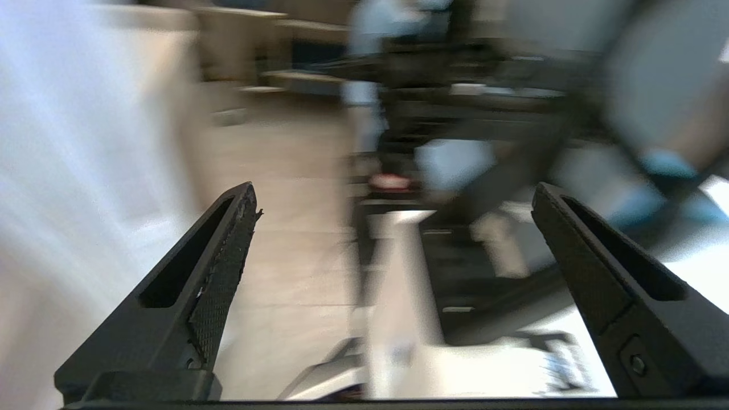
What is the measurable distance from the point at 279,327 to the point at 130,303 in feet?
4.225

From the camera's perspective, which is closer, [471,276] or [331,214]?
[471,276]

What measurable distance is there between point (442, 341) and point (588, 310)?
0.137 meters

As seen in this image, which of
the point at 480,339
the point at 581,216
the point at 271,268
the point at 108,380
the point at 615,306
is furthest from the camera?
the point at 271,268

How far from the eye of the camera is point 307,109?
7.034ft

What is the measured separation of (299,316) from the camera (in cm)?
131.6

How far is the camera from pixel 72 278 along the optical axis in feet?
1.260

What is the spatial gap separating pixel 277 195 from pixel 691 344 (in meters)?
1.673

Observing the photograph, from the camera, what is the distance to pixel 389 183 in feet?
2.010

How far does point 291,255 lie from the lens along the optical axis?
4.853ft

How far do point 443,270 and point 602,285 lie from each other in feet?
0.522

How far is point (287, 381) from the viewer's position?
1.165 m

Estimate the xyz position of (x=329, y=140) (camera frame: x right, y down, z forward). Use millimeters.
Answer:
(-195, -359, 1989)

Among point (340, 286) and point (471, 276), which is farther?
point (340, 286)

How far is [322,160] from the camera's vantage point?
187.7 cm

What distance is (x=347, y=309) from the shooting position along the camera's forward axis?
1371 mm

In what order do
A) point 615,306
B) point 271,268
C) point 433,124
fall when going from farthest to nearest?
1. point 271,268
2. point 433,124
3. point 615,306

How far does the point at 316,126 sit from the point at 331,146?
18.0cm

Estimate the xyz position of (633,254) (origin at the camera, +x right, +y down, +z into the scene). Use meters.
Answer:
(0.065, 0.011, 0.089)

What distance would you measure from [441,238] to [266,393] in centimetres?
107.3

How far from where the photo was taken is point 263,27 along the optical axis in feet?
5.837

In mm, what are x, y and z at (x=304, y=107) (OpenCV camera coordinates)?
(-356, -582, 2148)

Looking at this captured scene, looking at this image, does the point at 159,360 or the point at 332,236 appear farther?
the point at 332,236
